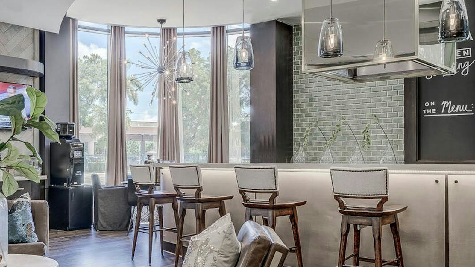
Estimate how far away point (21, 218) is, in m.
4.15
